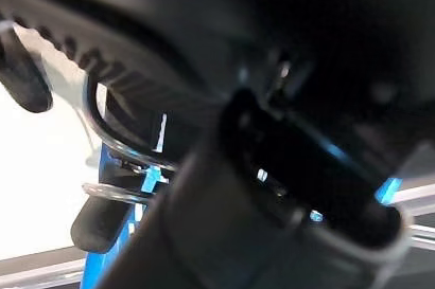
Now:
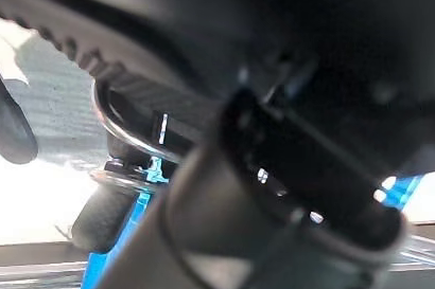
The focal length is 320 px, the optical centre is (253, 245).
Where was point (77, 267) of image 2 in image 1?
hidden
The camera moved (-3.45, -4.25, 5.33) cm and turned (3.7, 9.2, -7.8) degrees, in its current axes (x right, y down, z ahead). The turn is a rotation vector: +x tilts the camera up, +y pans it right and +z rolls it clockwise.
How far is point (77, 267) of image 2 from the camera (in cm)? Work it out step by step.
Match in image 1: hidden, so can't triangulate
Depth by eye ~ 48.8 cm
